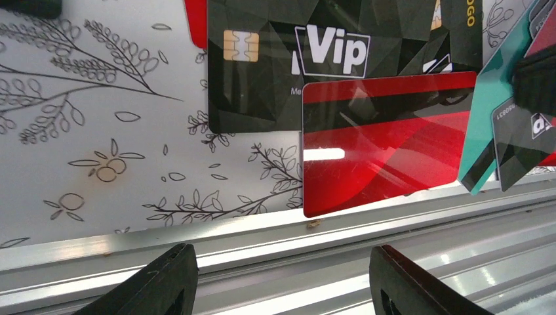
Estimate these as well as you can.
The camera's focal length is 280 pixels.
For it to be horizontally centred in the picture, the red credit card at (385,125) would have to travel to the left.
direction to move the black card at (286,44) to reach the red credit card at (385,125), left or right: right
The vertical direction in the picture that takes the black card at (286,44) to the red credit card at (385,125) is down.
